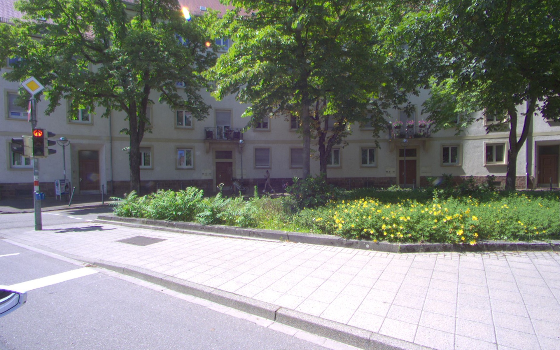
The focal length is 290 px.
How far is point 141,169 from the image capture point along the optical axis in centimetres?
2131

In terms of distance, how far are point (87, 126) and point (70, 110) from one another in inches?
169

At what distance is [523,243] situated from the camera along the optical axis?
4.68m

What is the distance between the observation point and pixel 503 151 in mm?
21820

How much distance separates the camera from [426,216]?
5.20m

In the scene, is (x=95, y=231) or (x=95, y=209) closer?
(x=95, y=231)

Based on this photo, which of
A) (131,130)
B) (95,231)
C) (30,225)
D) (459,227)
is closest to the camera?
(459,227)

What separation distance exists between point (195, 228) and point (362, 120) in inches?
237

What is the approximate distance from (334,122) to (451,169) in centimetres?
999

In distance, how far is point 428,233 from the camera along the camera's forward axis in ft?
16.1

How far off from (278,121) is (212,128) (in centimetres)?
548

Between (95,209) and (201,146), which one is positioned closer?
(95,209)

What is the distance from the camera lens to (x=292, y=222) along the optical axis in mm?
7020

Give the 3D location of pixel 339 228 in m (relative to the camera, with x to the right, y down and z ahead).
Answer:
(1.16, 0.91, 5.67)

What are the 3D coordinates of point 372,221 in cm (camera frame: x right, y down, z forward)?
(168, 73, 522)

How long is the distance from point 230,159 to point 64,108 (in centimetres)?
1167

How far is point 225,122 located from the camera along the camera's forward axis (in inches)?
925

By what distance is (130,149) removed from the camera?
21048 millimetres

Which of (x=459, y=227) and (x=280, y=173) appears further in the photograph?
(x=280, y=173)

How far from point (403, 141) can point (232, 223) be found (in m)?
17.6

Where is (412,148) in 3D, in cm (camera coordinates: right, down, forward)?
(1088, -254, 2357)

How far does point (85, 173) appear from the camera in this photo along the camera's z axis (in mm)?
20450

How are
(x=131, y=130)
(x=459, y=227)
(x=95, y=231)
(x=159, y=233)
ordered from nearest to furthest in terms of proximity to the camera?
(x=459, y=227) < (x=159, y=233) < (x=95, y=231) < (x=131, y=130)
